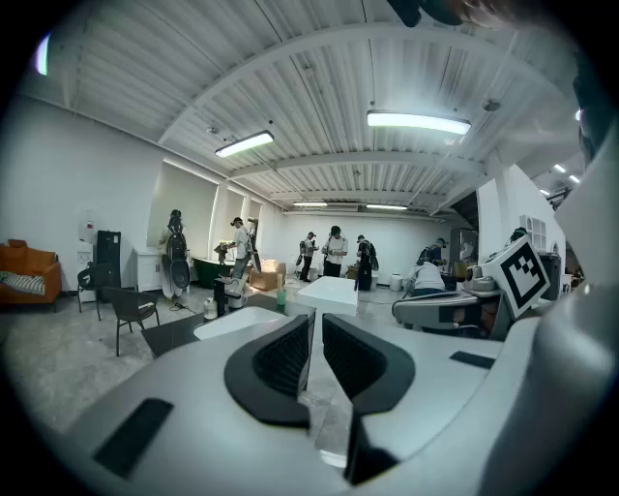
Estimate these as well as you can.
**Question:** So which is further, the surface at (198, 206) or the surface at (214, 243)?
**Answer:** surface at (214, 243)

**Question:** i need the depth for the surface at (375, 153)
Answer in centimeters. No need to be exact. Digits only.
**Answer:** 215

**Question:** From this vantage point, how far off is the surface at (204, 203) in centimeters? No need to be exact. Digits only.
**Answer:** 307

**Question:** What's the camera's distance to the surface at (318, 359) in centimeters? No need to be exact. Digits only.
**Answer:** 140

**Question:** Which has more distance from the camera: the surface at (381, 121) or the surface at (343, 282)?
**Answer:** surface at (343, 282)

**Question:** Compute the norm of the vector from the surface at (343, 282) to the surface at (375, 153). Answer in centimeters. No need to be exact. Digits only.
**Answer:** 237

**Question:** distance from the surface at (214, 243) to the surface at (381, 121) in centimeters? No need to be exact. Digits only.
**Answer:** 415

